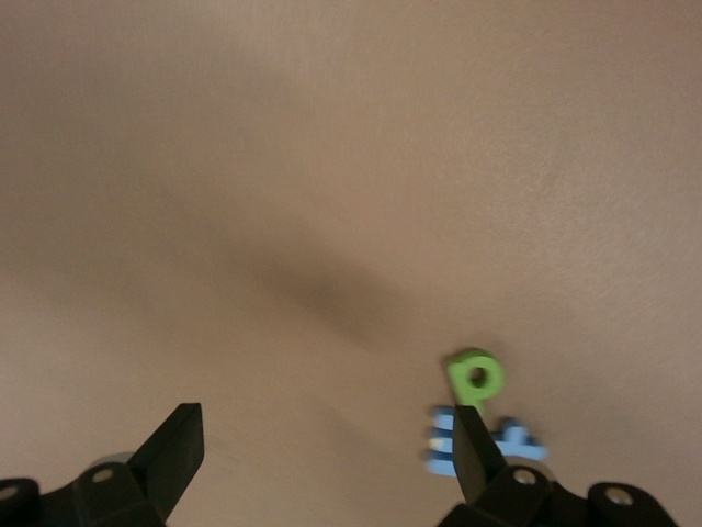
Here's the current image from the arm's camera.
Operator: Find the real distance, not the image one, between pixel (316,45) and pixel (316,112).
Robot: 2.9 centimeters
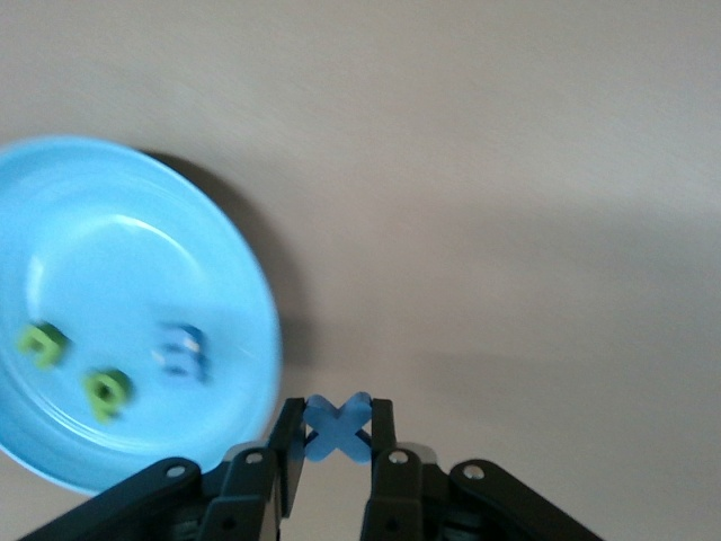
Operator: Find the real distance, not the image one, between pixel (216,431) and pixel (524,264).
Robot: 19.5 centimeters
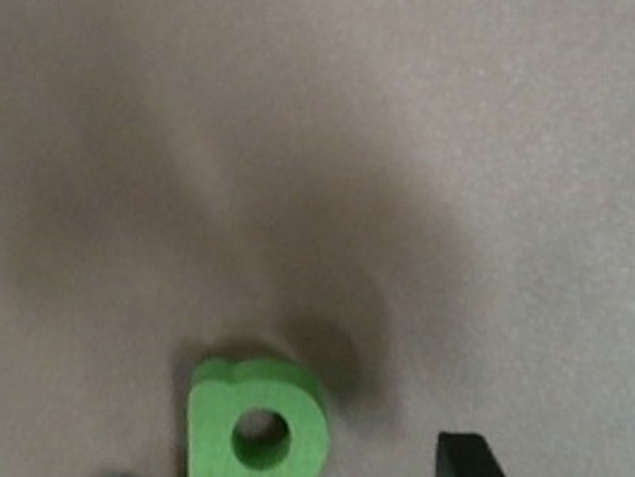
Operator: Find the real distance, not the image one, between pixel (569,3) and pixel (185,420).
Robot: 9.8 centimeters
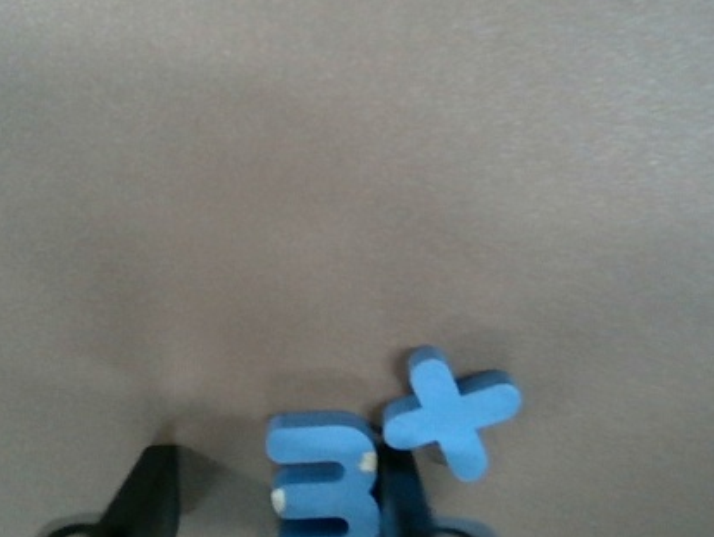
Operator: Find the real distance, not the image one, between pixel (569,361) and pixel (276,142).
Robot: 8.0 centimeters
